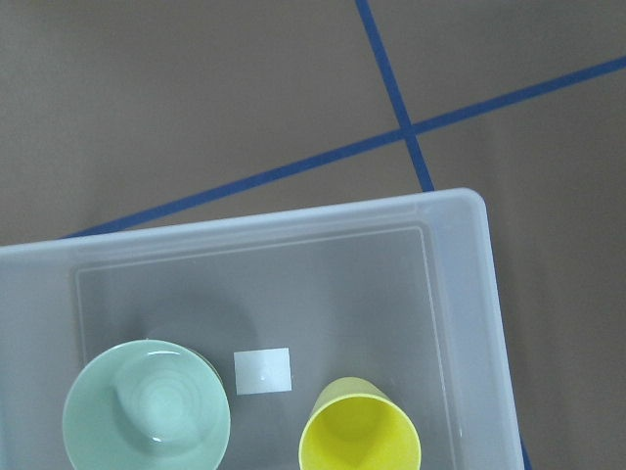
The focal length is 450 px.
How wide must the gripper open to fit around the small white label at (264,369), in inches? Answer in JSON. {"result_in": 1.7}
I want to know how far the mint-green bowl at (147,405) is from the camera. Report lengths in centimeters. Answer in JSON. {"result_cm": 37.0}
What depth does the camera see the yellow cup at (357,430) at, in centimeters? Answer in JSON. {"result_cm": 36.6}
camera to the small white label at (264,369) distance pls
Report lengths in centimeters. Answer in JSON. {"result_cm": 37.5}
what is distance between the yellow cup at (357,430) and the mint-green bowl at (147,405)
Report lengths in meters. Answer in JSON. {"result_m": 0.172}
